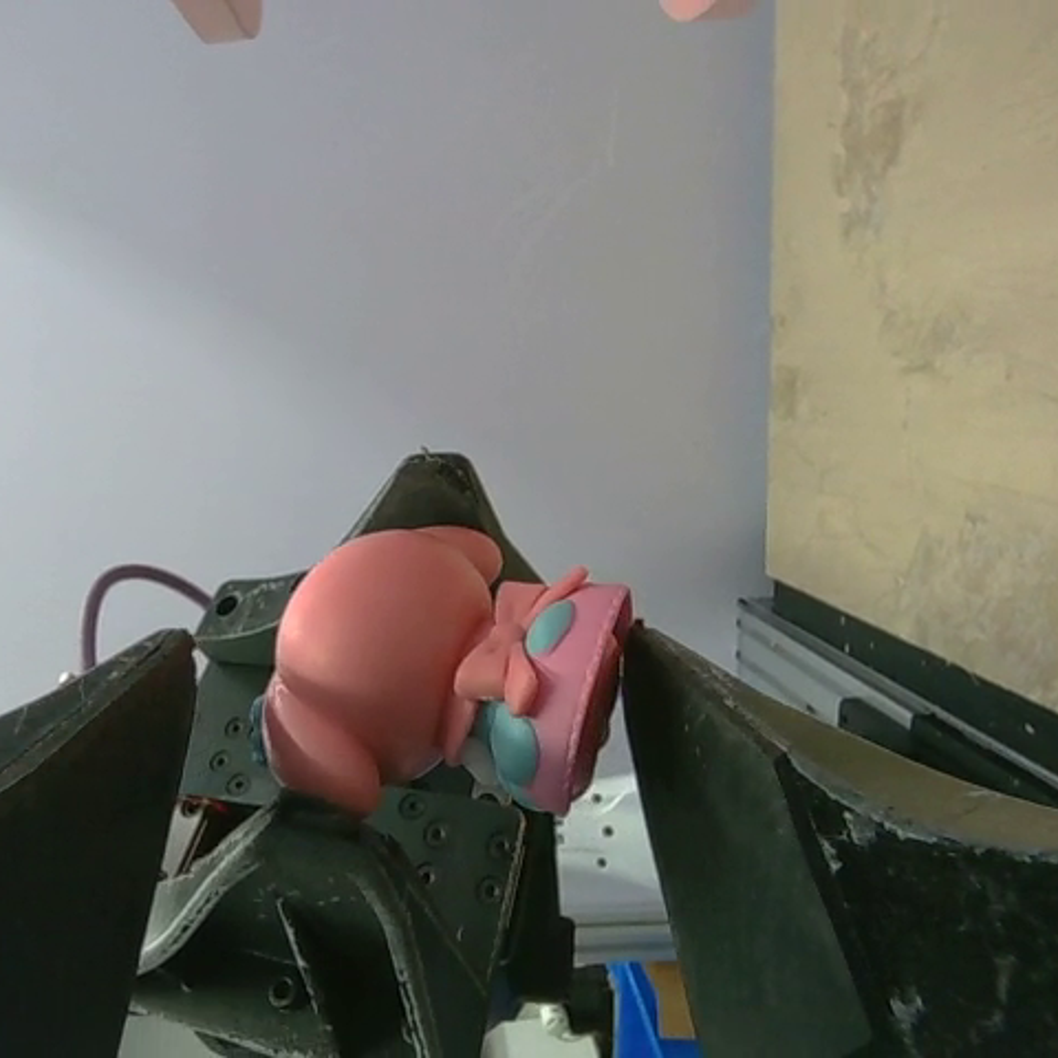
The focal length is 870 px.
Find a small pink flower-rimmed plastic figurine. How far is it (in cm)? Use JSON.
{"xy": [411, 671], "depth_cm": 12.7}
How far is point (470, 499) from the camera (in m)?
0.16
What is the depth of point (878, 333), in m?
0.53
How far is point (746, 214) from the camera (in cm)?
69.9
